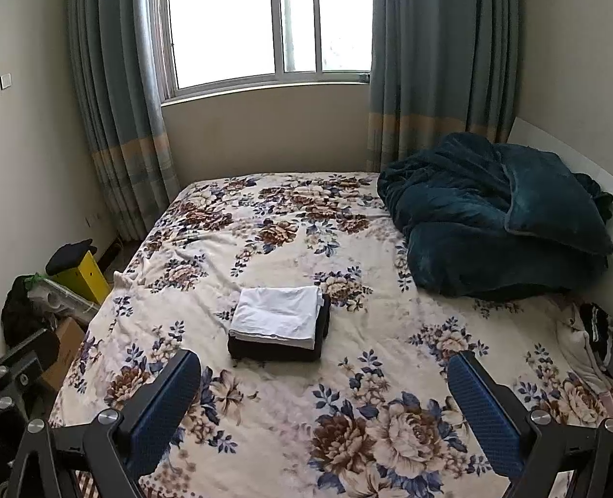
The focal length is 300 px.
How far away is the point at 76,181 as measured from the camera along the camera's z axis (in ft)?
5.941

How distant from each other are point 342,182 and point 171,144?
1204 millimetres

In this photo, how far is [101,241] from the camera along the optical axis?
2140 millimetres

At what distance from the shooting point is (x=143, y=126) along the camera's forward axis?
1.729 metres

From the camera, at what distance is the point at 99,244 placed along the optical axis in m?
2.120

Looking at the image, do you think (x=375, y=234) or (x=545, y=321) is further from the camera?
(x=375, y=234)

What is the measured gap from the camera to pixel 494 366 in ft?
2.335

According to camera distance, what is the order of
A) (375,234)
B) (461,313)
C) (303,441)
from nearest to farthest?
(303,441)
(461,313)
(375,234)

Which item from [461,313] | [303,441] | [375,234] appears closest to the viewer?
[303,441]

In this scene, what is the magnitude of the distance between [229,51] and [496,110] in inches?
66.91

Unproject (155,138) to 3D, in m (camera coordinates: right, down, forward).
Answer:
(-1.002, -0.743, 1.750)

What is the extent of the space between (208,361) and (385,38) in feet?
5.551

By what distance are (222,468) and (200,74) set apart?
2.183 meters

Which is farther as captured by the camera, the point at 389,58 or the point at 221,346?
the point at 389,58

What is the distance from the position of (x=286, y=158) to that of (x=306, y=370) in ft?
4.598

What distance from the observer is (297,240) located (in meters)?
1.210

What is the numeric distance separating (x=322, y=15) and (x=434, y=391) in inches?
77.31

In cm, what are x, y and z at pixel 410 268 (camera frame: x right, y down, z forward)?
(36.5, 6.5, 103.2)

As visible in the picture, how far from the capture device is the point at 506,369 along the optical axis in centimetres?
69.3

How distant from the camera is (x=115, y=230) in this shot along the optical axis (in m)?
2.348

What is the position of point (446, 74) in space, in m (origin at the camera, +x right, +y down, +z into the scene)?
(0.766, -1.006, 1.384)

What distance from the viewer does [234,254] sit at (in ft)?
3.839
